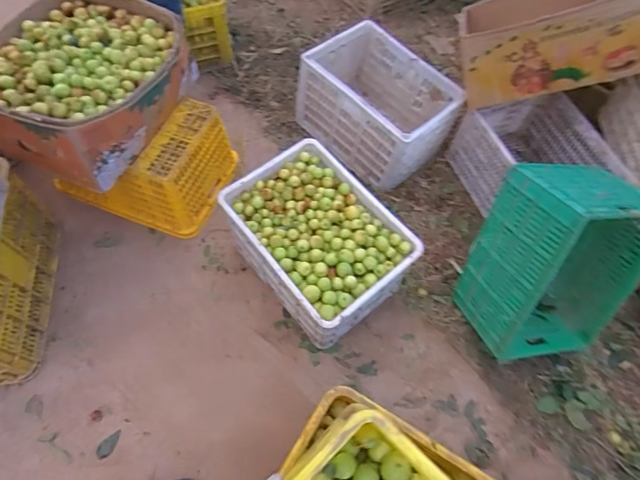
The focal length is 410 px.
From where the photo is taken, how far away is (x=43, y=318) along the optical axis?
47.40 inches

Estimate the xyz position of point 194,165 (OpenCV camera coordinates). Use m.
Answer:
(-0.386, -0.229, 1.263)

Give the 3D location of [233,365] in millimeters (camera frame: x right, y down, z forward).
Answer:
(-253, 366, 1204)

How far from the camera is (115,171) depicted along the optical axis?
1.094 meters

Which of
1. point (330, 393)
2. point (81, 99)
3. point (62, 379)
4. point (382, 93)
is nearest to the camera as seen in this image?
point (330, 393)

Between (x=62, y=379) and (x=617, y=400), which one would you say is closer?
(x=62, y=379)

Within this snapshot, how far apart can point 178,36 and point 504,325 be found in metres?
1.194

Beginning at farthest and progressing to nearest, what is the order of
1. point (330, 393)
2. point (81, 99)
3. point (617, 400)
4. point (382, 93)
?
point (382, 93)
point (617, 400)
point (81, 99)
point (330, 393)

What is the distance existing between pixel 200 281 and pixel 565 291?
115.1 cm

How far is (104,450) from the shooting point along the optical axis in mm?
1075

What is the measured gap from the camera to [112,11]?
120.8 centimetres

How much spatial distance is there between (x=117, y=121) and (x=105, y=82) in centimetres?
13.1

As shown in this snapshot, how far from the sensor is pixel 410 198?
151.0cm

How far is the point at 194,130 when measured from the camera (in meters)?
1.270

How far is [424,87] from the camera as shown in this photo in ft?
4.936

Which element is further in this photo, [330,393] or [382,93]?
[382,93]

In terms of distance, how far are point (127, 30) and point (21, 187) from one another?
0.536m

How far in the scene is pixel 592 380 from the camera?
1.279m

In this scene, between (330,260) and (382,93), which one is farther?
(382,93)

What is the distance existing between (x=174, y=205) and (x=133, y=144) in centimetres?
23.1

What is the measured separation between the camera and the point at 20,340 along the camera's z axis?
1080 mm

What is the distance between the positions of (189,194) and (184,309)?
36.0 centimetres

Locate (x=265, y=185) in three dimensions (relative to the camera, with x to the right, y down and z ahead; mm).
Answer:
(-155, -155, 1175)
